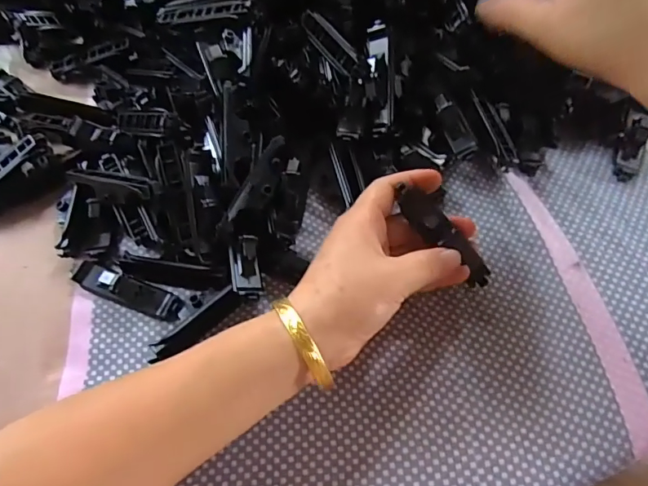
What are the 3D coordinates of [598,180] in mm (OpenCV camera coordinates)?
(203, -46, 337)

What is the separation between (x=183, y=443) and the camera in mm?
218

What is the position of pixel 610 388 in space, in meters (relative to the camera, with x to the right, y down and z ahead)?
(0.167, 0.085, 0.267)

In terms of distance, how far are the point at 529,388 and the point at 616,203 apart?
15.7 cm

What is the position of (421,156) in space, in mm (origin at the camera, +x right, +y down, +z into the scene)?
(71, -63, 335)

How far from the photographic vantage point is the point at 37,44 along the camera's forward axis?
1.382 ft

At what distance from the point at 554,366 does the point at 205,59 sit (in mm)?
312

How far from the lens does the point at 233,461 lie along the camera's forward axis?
0.833 ft

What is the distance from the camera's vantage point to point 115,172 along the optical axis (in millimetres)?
327

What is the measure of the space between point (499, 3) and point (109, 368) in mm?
318

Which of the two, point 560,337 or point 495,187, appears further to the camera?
point 495,187

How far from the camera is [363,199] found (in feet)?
0.870

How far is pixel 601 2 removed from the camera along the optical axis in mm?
225

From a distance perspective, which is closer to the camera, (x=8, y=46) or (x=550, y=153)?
(x=550, y=153)

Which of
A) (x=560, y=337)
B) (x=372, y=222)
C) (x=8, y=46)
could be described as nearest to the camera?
(x=372, y=222)

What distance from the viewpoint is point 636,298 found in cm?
29.3

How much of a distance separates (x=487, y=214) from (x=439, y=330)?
0.098 m

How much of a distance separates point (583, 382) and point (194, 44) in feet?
1.142

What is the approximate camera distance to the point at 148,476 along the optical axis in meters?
0.217

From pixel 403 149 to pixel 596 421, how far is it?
0.689ft

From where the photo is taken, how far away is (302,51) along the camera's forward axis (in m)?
0.337

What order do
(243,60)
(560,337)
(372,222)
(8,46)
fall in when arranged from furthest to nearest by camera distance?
(8,46)
(243,60)
(560,337)
(372,222)

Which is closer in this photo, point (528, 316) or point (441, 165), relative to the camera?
point (528, 316)
